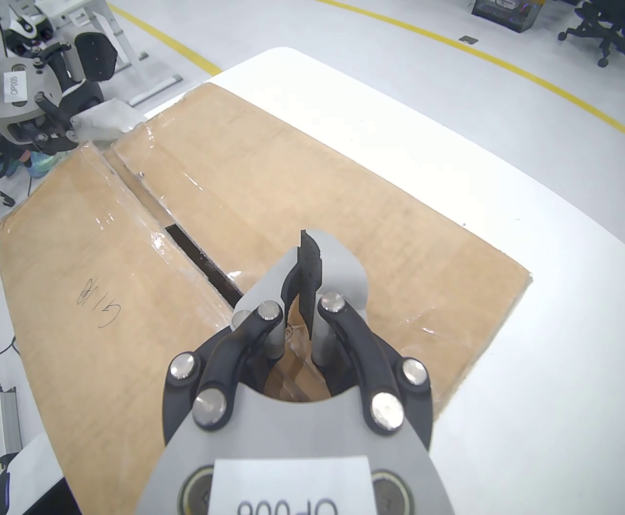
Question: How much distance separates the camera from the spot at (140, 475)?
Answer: about 0.10 m

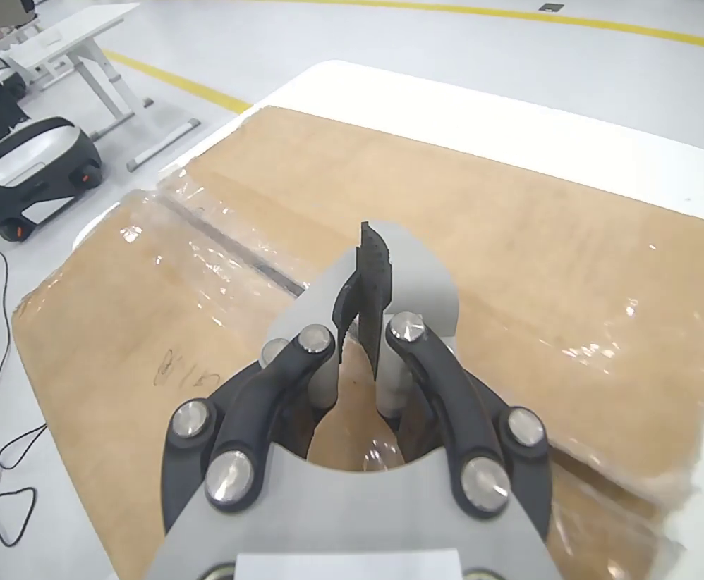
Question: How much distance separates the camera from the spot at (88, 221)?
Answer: about 1.63 m

